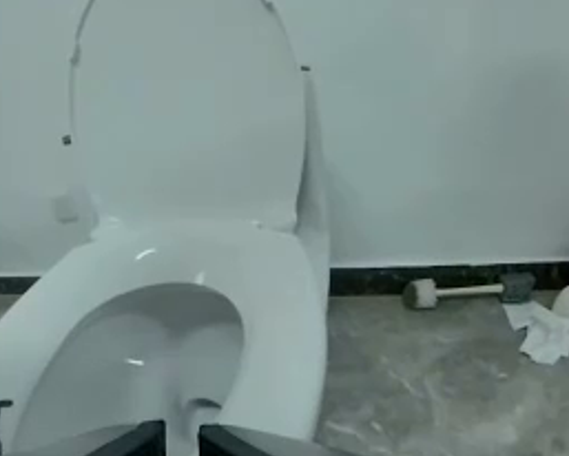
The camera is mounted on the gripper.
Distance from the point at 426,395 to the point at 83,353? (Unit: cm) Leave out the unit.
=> 65.9
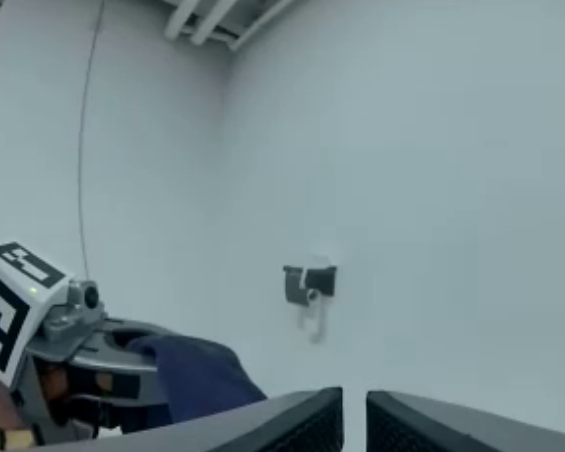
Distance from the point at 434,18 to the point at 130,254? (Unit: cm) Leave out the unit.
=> 174.1
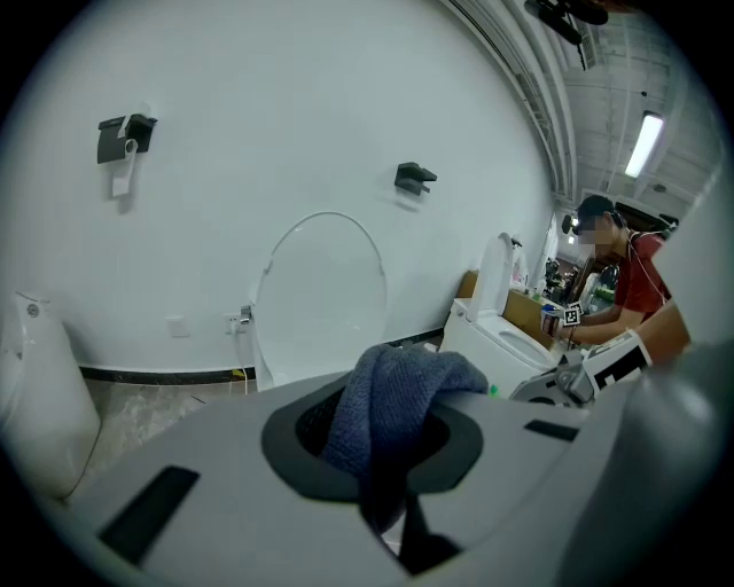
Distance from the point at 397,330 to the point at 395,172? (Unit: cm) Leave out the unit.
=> 93.8
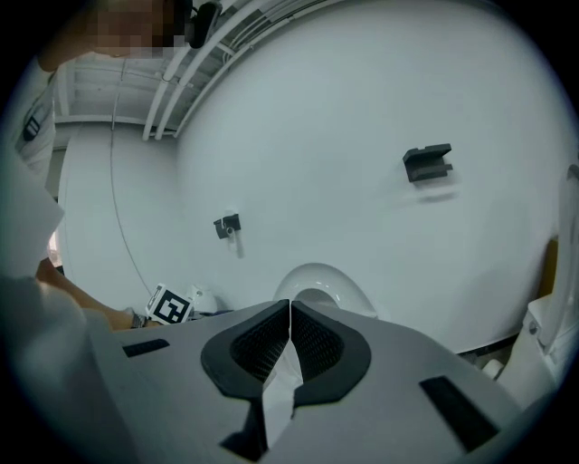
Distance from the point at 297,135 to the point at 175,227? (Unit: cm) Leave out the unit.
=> 159.8
